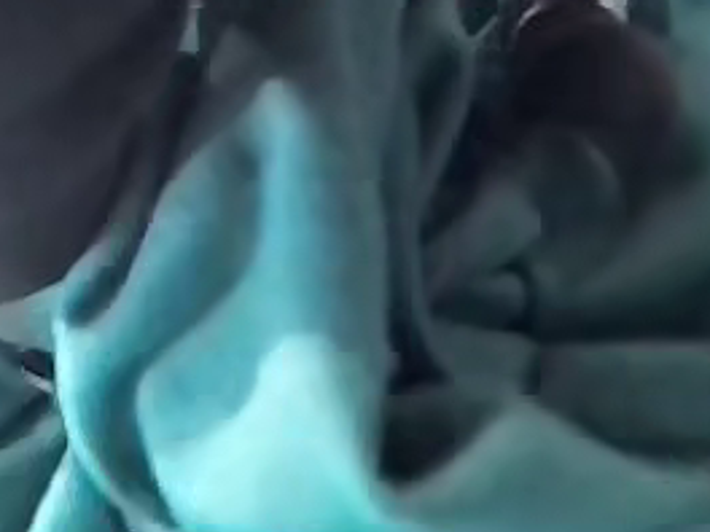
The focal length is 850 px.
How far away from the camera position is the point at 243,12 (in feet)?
0.28

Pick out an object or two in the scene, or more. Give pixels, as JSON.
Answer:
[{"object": "teal cloth", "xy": [689, 382]}]

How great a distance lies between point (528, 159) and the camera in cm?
12.4

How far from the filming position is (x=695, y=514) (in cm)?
9.9

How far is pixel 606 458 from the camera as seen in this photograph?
101mm

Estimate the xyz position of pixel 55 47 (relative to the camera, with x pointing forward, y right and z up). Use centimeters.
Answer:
(6.9, -2.6, 1.9)

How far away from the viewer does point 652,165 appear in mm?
133

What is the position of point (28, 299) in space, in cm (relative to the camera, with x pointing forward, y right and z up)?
(8.6, -3.4, -0.4)

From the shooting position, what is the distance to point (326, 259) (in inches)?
3.12

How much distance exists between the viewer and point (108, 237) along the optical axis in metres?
0.08

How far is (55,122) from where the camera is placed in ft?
0.24
